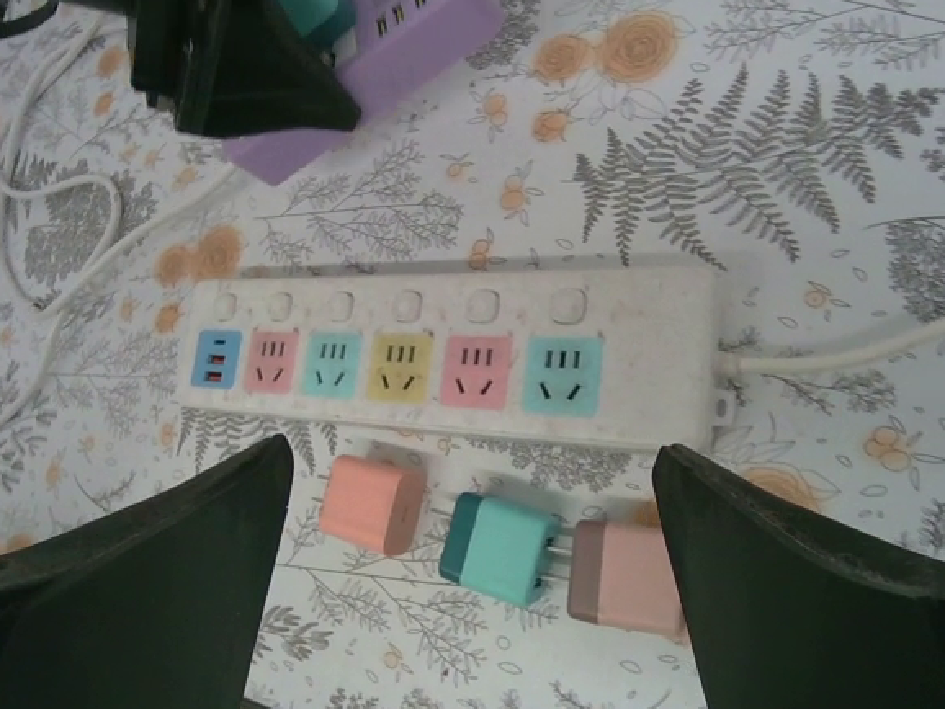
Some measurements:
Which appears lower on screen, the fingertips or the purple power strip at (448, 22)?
The fingertips are lower in the photo.
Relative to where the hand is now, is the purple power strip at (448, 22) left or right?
Left, no doubt.
